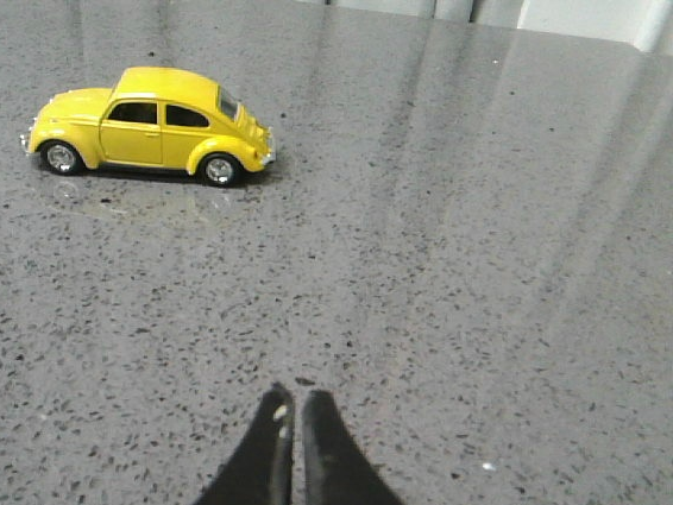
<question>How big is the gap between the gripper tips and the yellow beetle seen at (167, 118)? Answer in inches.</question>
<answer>The yellow beetle seen at (167, 118) lies roughly 6.9 inches from the fingertips.</answer>
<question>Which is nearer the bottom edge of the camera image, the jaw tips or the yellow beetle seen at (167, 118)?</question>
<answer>The jaw tips are nearer the bottom of the camera image than the yellow beetle seen at (167, 118).</answer>
